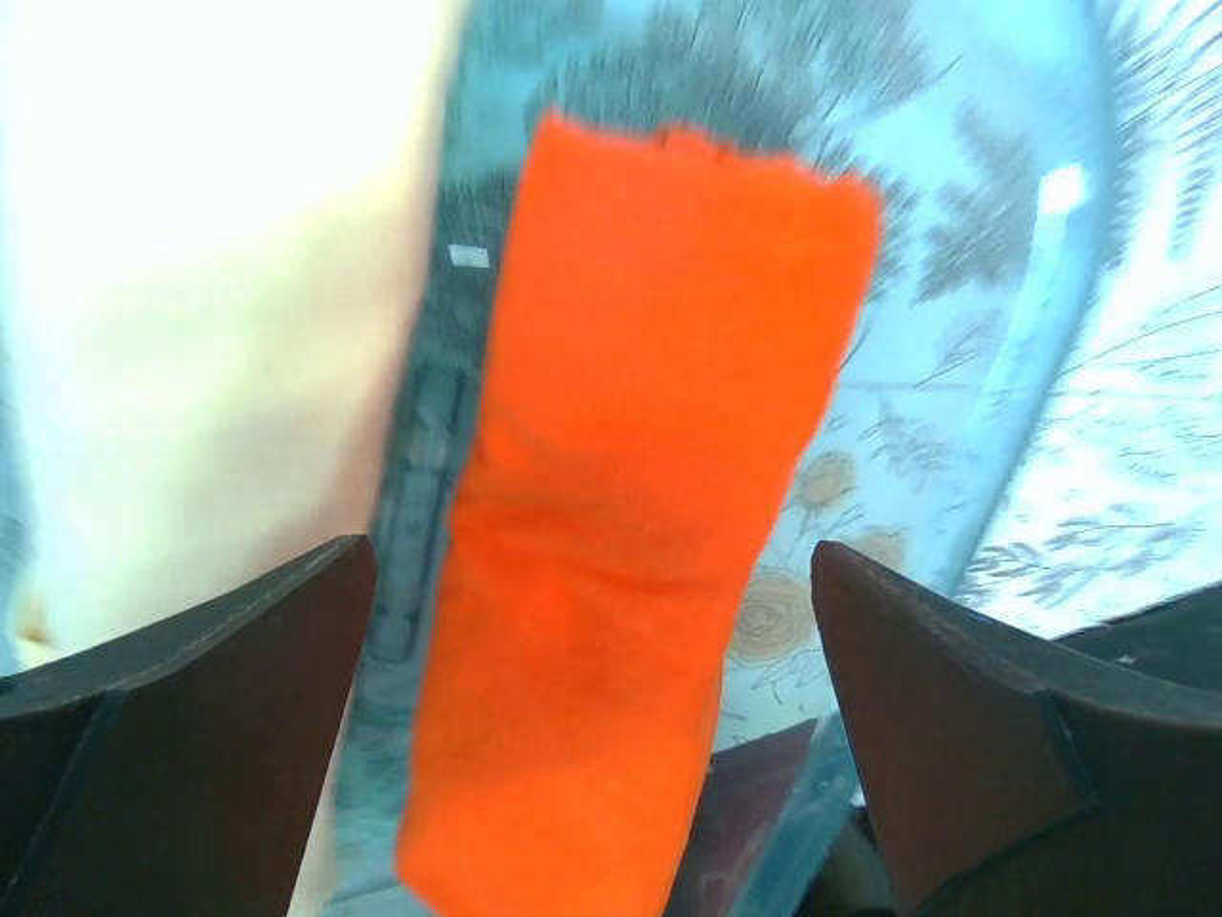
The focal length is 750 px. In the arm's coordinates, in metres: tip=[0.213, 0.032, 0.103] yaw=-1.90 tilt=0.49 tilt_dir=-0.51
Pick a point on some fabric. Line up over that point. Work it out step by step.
Fabric: pixel (680, 285)
Going straight down, the gripper lands at: (578, 490)
Offset right in the image: about 0.023 m
Offset up in the image: about 0.048 m
Image right, in the arm's axes = (cos(yaw), sin(yaw)) = (cos(-1.90), sin(-1.90)) = (-0.323, -0.946)
Image up, in the arm's axes = (-sin(yaw), cos(yaw)) = (0.946, -0.323)
Move = offset right * image right + offset up * image up = 0.023 * (-0.323, -0.946) + 0.048 * (0.946, -0.323) = (0.038, -0.037) m
New position = tip + move = (0.213, 0.032) + (0.038, -0.037) = (0.251, -0.005) m
Distance to move = sqrt(0.038^2 + (-0.037)^2) = 0.053 m
Lined up to begin with (within 0.02 m)? 0.053 >= 0.02, so no
